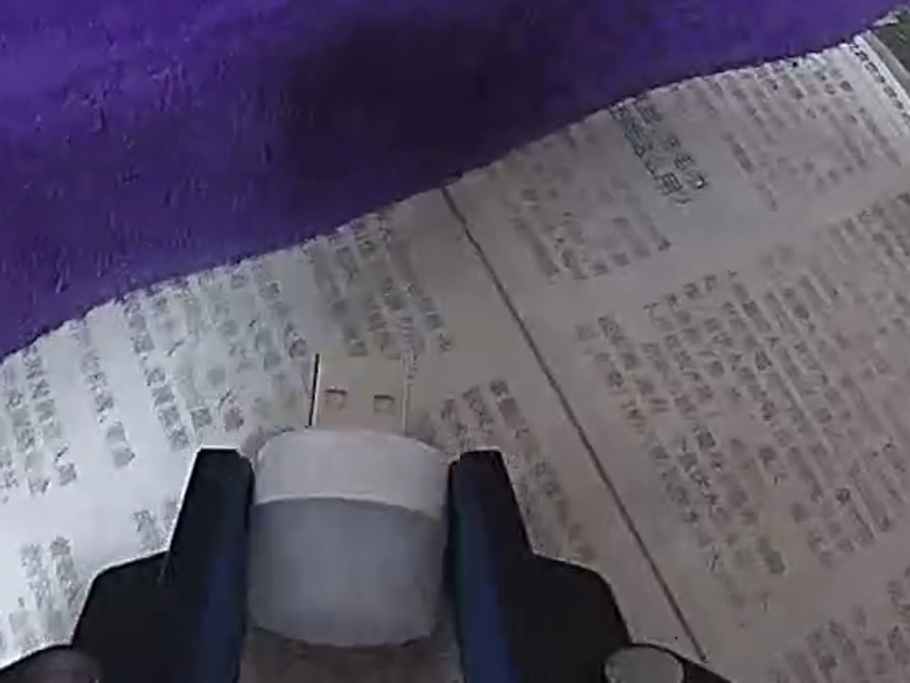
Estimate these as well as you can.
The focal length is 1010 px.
Does dragging the towel at (63, 5) leftward take it away from the middle of the image?
Yes
Left or right: which direction should I push the towel at (63, 5) to close its gap with the photo's centre line?
Right
